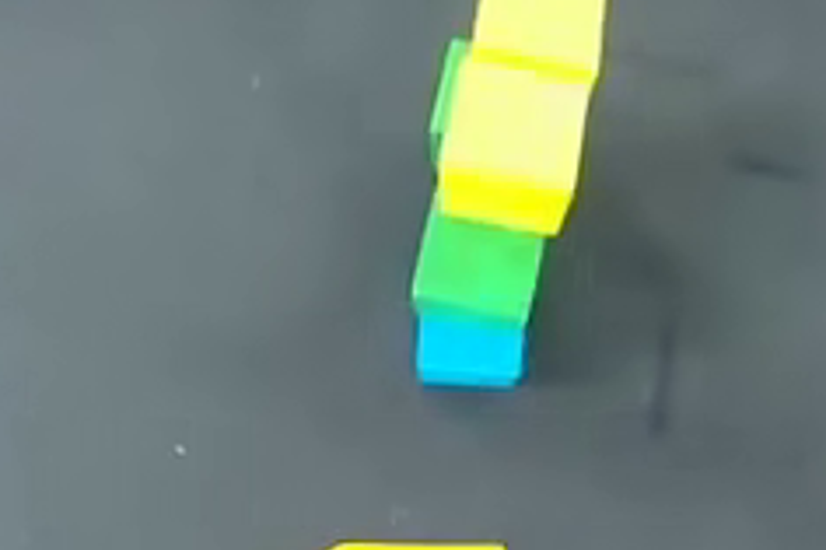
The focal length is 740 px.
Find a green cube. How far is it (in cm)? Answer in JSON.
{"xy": [474, 267], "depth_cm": 18.5}
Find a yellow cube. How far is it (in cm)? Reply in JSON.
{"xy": [537, 22], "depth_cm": 16.4}
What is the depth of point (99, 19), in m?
0.27
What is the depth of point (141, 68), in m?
0.27
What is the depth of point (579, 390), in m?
0.24
